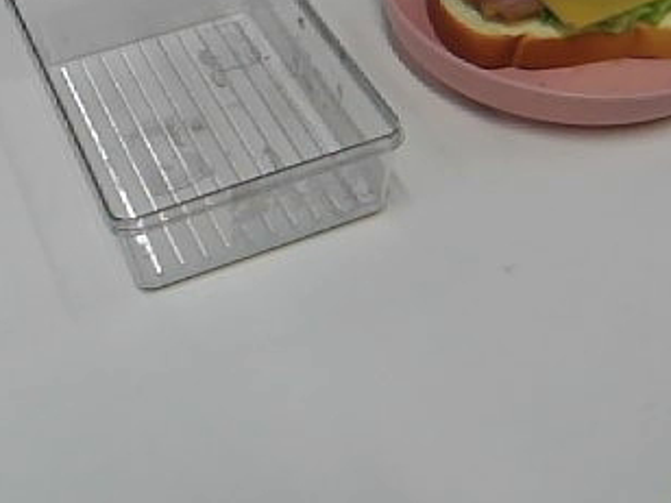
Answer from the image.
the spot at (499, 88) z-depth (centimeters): 52.5
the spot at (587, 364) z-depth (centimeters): 43.8
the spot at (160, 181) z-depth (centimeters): 51.3
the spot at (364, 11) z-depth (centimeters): 60.3
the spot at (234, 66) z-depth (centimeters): 57.1
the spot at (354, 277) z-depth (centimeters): 47.1
